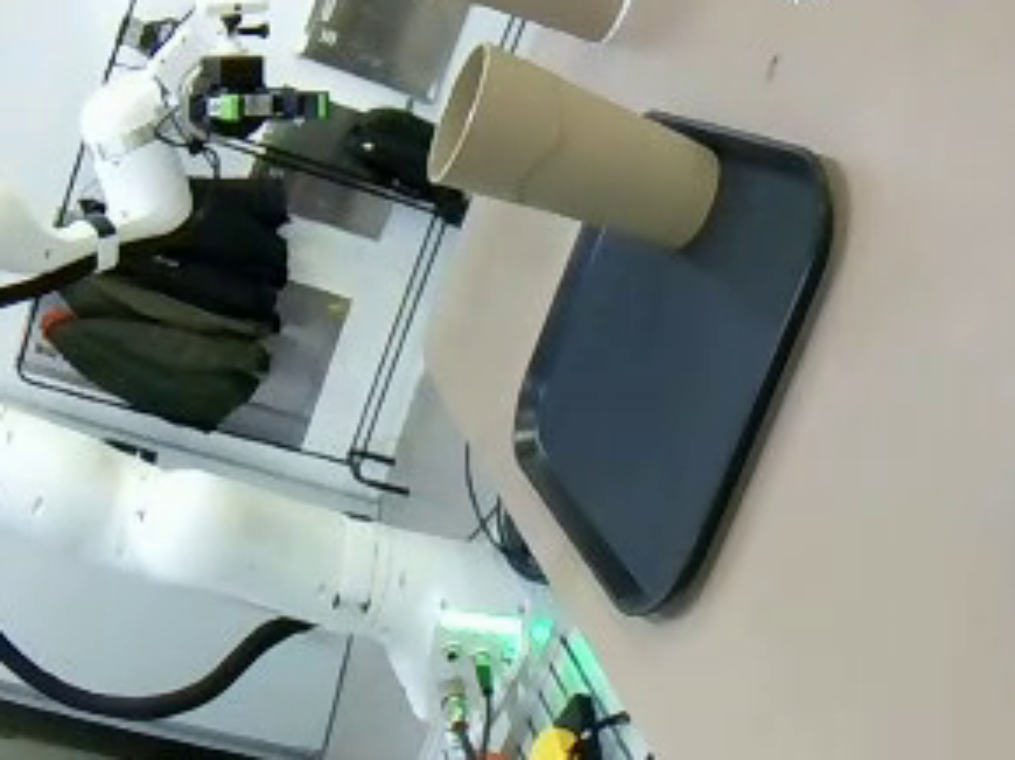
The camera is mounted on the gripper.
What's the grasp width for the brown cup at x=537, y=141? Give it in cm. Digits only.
7.1

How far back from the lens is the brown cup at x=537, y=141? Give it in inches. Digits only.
26.9

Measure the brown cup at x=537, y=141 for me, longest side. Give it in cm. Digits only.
17.0

